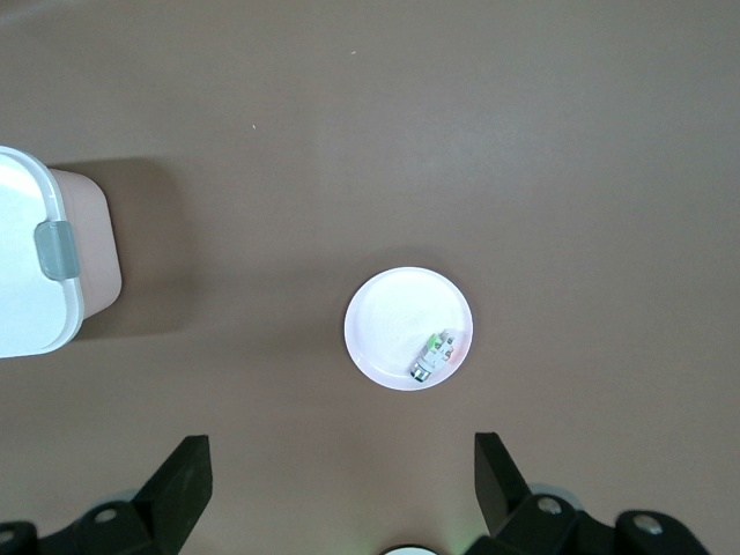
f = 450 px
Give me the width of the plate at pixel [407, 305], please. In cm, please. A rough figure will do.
Best guess: 18 cm.
